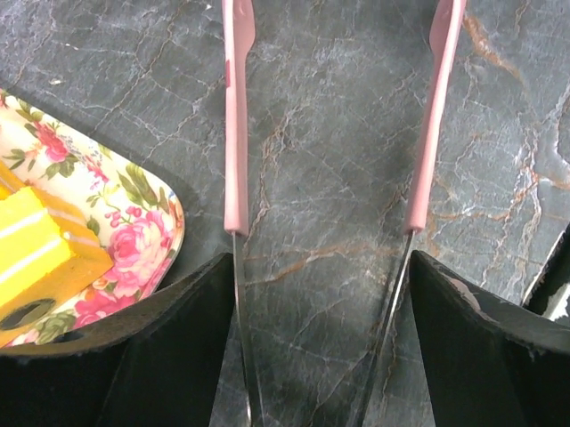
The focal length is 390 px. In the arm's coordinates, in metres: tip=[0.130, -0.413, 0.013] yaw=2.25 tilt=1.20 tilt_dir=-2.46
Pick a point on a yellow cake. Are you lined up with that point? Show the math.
Yellow cake: at (25, 257)
Spot straight below the gripper: (322, 265)
Offset right in the picture: about -0.097 m
Offset up in the picture: about -0.002 m
Picture right, in the arm's axes = (cos(yaw), sin(yaw)) = (cos(2.25), sin(2.25)) = (-0.628, 0.778)
Picture up, in the arm's axes = (-sin(yaw), cos(yaw)) = (-0.778, -0.628)
Move = offset right * picture right + offset up * picture up = -0.097 * (-0.628, 0.778) + (-0.002) * (-0.778, -0.628) = (0.062, -0.074) m
New position = tip + move = (0.130, -0.413) + (0.062, -0.074) = (0.192, -0.487) m
Distance to move = sqrt(0.062^2 + (-0.074)^2) = 0.097 m
Lined up (within 0.02 m)? 0.097 >= 0.02, so no
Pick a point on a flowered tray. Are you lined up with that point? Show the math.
Flowered tray: at (127, 202)
Spot straight below the gripper: (322, 265)
Offset right in the picture: about -0.079 m
Offset up in the picture: about 0.026 m
Picture right, in the arm's axes = (cos(yaw), sin(yaw)) = (cos(2.25), sin(2.25)) = (-0.628, 0.778)
Picture up, in the arm's axes = (-sin(yaw), cos(yaw)) = (-0.778, -0.628)
Move = offset right * picture right + offset up * picture up = -0.079 * (-0.628, 0.778) + 0.026 * (-0.778, -0.628) = (0.029, -0.078) m
New position = tip + move = (0.130, -0.413) + (0.029, -0.078) = (0.159, -0.491) m
Distance to move = sqrt(0.029^2 + (-0.078)^2) = 0.083 m
Lined up (within 0.02 m)? 0.083 >= 0.02, so no
